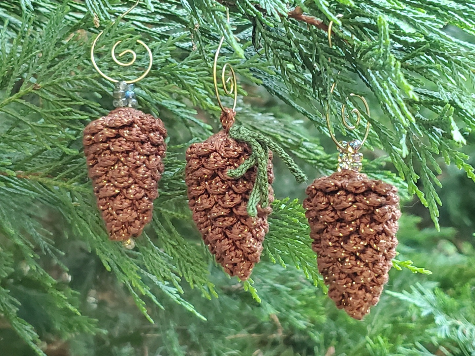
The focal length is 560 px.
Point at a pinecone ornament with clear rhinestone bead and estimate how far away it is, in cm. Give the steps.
Position in the image: (353, 232)
Edge pixels: (346, 142), (359, 319)
Apparent size = sqrt((359 - 346)^2 + (319 - 142)^2) = 177 px
True size ≈ 7.0 cm
Distance = focal length * true size / apparent size = 560 * 7.0 / 177 = 22.1 cm
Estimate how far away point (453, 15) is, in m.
0.22
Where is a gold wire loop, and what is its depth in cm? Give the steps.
Position in the image: (344, 106)
Edge pixels: (331, 21), (361, 145)
Apparent size = sqrt((361 - 331)^2 + (145 - 21)^2) = 128 px
True size ≈ 5.6 cm
Distance = focal length * true size / apparent size = 560 * 5.6 / 128 = 24.5 cm
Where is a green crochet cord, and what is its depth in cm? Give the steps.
Position in the image: (261, 164)
Edge pixels: (241, 125), (268, 205)
Apparent size = sqrt((268 - 241)^2 + (205 - 125)^2) = 84 px
True size ≈ 3.3 cm
Distance = focal length * true size / apparent size = 560 * 3.3 / 84 = 22.0 cm
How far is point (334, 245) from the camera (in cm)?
22.4
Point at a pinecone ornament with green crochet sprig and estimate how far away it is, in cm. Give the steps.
Position in the image: (233, 192)
Edge pixels: (232, 110), (235, 275)
Apparent size = sqrt((235 - 232)^2 + (275 - 110)^2) = 165 px
True size ≈ 6.5 cm
Distance = focal length * true size / apparent size = 560 * 6.5 / 165 = 22.1 cm
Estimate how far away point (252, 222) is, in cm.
22.1
